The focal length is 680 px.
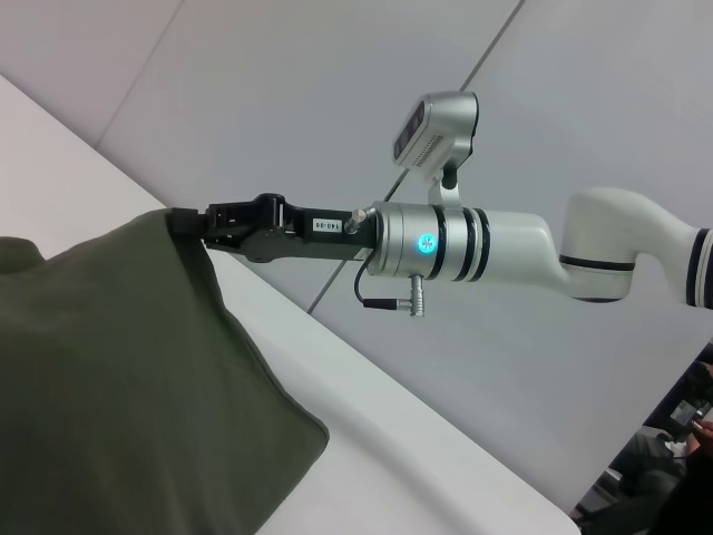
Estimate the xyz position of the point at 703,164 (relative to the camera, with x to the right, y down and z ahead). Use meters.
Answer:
(0.389, -0.118, 0.752)

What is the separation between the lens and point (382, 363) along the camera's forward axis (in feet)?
2.77

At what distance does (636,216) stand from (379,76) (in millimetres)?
438

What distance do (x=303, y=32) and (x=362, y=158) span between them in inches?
7.02

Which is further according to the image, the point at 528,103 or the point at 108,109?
the point at 108,109

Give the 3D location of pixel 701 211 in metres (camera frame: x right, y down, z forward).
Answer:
(0.387, -0.067, 0.754)

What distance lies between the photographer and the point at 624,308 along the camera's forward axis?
776 mm

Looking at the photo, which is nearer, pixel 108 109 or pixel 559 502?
pixel 559 502

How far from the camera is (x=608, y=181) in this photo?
0.78 m

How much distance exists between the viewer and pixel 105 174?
858mm

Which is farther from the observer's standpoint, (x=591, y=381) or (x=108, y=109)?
(x=108, y=109)

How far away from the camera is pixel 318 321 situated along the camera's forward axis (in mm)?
867

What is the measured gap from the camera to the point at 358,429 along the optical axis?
24.30 inches

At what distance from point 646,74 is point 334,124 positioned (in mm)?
363

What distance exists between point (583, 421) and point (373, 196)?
36.3cm

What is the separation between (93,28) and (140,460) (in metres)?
0.76

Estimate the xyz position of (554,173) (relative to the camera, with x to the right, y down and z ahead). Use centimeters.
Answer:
(23.8, -11.5, 79.2)

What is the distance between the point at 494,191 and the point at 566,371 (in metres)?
0.23

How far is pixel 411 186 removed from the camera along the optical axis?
834 mm

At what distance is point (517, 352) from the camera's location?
80.6 centimetres

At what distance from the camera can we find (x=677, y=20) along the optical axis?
752mm
